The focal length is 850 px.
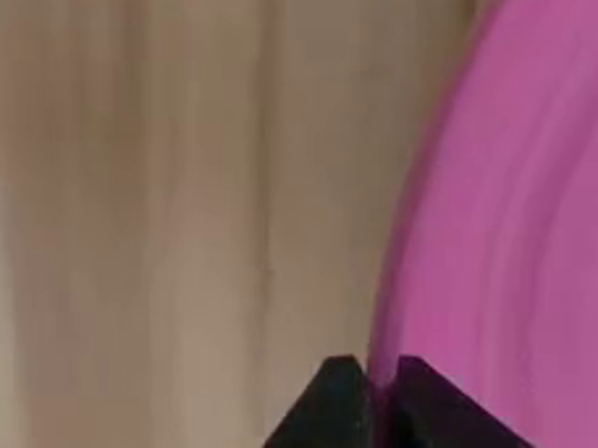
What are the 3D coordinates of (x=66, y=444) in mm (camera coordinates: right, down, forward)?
(-51, 48, 185)

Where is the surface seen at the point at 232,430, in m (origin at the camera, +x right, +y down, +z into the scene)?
(-0.015, 0.048, 0.195)

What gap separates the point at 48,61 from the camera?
0.158 meters

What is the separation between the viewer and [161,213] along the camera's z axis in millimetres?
174

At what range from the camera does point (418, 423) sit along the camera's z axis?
0.277ft

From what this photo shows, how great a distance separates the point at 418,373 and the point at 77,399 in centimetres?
10.7

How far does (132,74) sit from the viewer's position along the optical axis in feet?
0.533

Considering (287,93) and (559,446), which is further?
(287,93)

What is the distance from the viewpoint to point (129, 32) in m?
0.160

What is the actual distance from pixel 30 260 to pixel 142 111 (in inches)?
1.49

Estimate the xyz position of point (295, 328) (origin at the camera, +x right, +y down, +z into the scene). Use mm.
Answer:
(-1, 24, 191)

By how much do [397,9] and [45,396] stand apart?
109mm

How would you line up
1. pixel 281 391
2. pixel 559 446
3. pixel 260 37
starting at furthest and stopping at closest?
pixel 281 391 > pixel 260 37 > pixel 559 446

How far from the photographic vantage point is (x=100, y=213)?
0.559 ft

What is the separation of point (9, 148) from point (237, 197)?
0.046m

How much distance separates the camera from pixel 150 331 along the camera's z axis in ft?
0.598

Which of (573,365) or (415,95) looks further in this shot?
(415,95)

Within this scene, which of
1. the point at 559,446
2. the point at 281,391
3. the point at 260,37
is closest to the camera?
the point at 559,446

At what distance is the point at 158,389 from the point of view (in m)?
0.187

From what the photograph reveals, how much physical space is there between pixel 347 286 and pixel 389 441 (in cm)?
10.2

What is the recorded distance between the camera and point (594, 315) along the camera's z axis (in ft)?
0.464

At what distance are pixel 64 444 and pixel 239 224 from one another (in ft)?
0.204
